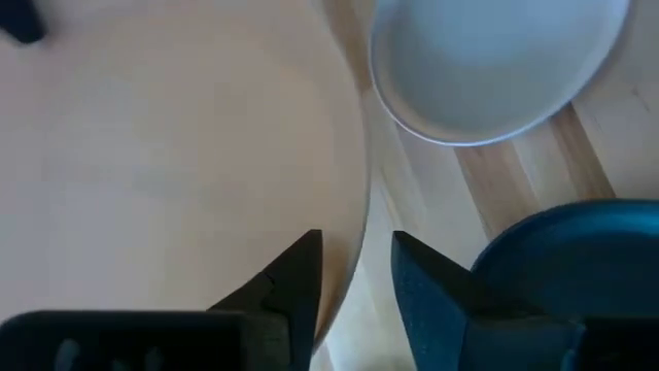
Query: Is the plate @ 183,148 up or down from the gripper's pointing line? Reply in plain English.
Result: In gripper coordinates, pointing straight at the plate @ 183,148 requires the gripper to move up.
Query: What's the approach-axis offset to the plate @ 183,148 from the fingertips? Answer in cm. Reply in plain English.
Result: Moving straight along its axis, the tool tip reaches the level of the plate @ 183,148 after 4.3 cm.
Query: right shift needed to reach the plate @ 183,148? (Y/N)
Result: N.
